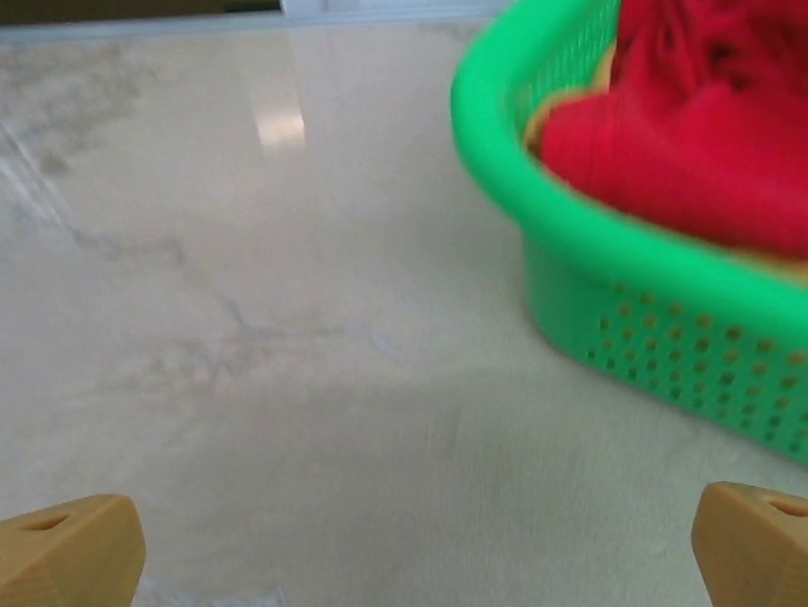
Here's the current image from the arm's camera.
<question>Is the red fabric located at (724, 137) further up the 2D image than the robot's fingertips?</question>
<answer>yes</answer>
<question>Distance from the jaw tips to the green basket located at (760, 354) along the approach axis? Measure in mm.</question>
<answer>56</answer>
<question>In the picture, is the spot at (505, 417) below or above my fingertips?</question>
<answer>above</answer>
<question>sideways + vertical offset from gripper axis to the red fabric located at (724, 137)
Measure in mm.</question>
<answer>90 right, 46 up</answer>
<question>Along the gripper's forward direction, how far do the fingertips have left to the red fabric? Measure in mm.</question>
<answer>97</answer>
